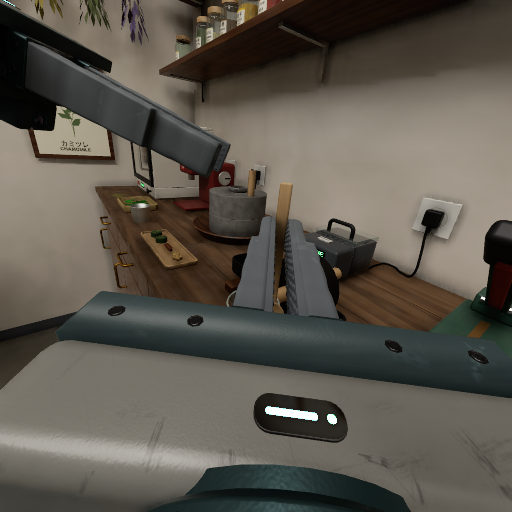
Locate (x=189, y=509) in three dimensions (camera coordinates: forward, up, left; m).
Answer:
(0.035, -0.036, 0.010)

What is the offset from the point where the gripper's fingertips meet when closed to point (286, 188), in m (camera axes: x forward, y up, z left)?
(-0.014, 0.032, -0.004)

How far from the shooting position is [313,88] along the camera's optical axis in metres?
0.81

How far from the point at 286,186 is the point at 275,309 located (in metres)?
0.11

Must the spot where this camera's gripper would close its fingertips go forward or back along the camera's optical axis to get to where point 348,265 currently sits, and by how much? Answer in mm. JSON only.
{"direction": "forward", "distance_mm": 378}

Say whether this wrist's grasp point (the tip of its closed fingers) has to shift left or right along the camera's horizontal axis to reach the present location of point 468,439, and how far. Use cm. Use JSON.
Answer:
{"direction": "right", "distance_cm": 2.3}

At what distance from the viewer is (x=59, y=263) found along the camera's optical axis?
1412 mm

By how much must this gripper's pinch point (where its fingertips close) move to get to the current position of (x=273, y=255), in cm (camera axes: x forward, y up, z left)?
(-6.7, -2.0, 1.0)

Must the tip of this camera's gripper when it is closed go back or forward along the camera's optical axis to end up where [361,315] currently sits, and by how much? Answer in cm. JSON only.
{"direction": "forward", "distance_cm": 27.1}

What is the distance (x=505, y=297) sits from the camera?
0.32m

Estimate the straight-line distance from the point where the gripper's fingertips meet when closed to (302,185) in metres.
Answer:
0.77

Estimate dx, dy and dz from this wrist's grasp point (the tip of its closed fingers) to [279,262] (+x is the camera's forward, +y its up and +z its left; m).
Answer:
(0.003, -0.026, 0.000)

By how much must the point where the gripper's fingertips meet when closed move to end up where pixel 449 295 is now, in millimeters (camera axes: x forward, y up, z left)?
(371, -114, -437)

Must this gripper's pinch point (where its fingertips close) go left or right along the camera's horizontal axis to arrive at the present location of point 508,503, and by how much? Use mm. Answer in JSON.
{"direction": "right", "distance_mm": 22}

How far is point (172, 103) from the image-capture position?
4.709ft

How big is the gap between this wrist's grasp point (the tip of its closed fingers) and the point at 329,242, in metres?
0.41

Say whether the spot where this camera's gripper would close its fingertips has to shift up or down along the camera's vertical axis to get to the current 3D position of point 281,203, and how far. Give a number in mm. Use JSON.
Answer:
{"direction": "up", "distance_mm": 21}

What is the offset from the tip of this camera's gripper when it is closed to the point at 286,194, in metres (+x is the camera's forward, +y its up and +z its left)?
(-0.013, 0.028, -0.004)
